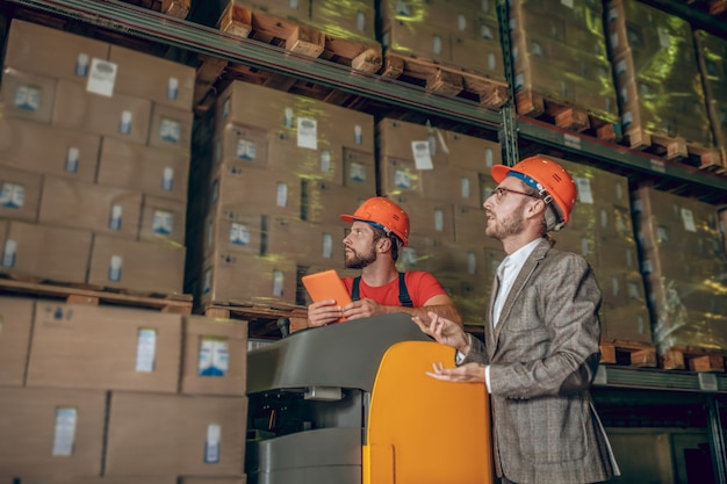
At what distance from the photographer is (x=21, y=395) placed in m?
2.38

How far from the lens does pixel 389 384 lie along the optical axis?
2.62 m

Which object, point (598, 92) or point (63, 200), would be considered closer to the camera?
point (63, 200)

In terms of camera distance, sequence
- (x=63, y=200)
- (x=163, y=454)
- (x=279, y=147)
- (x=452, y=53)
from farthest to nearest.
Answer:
(x=452, y=53)
(x=279, y=147)
(x=63, y=200)
(x=163, y=454)

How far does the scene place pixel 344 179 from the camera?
4.12m

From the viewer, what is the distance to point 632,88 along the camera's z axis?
213 inches

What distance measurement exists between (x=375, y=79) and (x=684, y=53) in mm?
3203

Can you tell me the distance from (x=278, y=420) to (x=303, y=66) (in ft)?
7.03

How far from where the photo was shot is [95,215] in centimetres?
317

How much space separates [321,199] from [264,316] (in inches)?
31.3

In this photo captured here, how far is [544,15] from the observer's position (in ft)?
16.9

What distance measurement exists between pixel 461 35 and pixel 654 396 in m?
3.93

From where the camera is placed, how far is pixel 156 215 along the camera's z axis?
11.1 feet

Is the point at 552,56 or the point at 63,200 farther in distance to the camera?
the point at 552,56

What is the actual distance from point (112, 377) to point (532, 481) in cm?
160

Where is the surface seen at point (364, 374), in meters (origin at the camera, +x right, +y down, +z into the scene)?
(0.00, 0.53, 2.64)

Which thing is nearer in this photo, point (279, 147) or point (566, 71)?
point (279, 147)

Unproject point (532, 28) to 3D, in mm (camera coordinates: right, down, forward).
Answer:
(1295, -1638, 5055)

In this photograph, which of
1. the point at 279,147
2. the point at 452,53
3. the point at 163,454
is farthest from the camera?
the point at 452,53

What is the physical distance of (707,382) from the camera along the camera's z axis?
17.0ft

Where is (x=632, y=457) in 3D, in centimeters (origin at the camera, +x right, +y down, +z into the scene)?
(240, 193, 589)

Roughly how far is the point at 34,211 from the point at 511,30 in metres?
3.72

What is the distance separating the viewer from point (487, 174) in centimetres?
468
